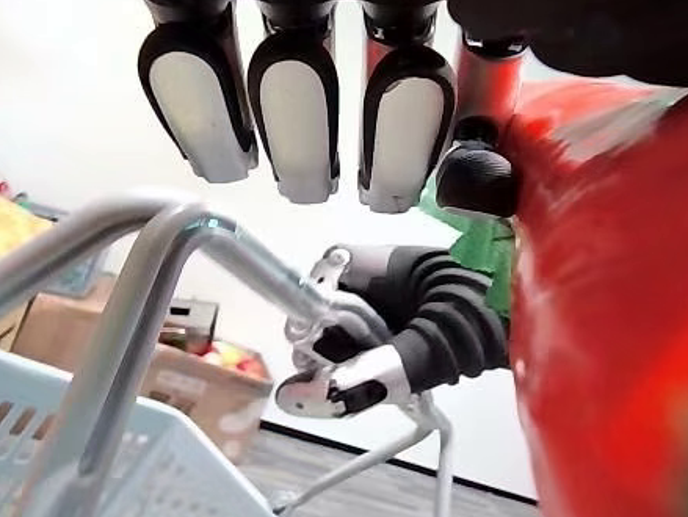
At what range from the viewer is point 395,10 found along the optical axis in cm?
8.1

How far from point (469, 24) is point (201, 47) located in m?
0.045

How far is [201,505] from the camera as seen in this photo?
1.000 feet

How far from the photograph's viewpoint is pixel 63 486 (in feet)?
0.262

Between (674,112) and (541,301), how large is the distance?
0.106 ft

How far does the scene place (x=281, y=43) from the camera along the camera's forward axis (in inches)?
3.30

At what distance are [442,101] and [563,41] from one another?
27mm

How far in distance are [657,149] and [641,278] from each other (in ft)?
0.063

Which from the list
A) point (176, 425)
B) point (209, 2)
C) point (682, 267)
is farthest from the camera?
point (176, 425)

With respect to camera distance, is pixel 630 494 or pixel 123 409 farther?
pixel 123 409

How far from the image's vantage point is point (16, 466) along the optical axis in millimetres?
240

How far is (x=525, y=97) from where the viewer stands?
0.128 meters

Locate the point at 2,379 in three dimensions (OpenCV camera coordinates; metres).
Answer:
(-0.155, 0.055, 0.221)

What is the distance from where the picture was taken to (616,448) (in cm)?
6.3

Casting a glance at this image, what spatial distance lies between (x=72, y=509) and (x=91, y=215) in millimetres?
57

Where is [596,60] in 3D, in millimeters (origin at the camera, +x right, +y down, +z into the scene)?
(34, -27, 64)

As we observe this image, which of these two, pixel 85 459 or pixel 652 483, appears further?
pixel 85 459

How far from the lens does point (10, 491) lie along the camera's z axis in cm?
24.0

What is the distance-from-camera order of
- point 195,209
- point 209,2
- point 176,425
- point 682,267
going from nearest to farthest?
point 682,267, point 209,2, point 195,209, point 176,425

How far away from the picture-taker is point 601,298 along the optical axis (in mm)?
62

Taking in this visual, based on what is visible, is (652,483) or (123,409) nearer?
(652,483)

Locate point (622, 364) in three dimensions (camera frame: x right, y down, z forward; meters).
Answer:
(0.036, 0.014, 0.060)
